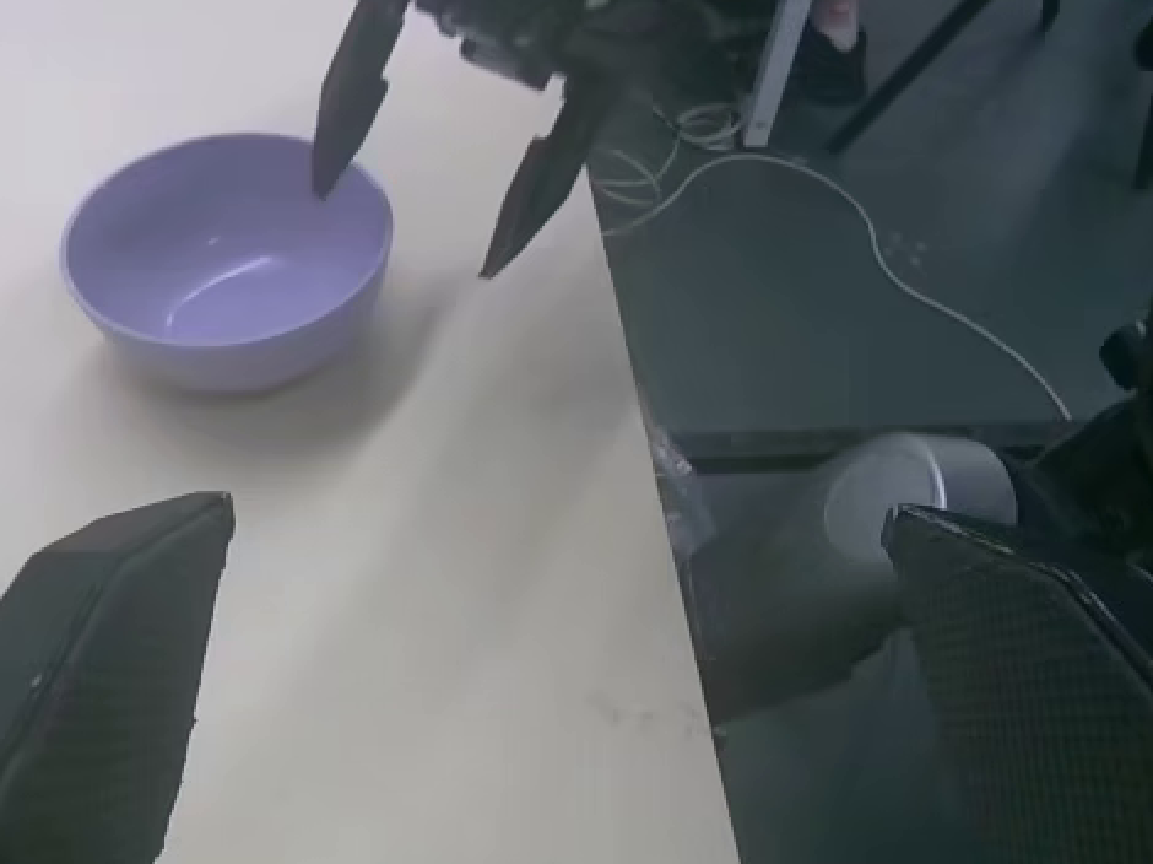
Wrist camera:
the bowl seen at (231, 281) - width:
4.9 in
